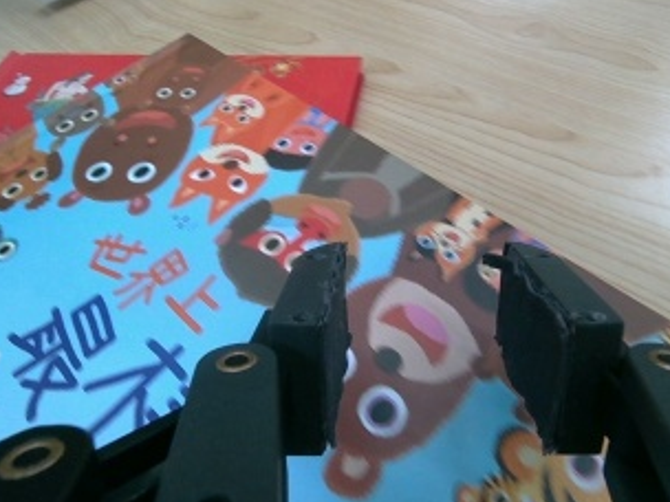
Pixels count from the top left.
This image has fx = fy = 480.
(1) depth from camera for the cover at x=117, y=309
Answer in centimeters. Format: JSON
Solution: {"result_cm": 14.3}
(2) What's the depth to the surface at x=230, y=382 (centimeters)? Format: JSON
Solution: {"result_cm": 6.4}
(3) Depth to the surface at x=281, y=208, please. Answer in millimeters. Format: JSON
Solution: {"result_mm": 155}
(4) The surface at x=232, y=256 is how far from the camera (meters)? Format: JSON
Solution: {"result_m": 0.147}
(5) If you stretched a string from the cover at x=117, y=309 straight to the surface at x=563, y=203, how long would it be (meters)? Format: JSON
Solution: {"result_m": 0.148}
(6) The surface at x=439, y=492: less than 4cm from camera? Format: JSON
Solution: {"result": false}
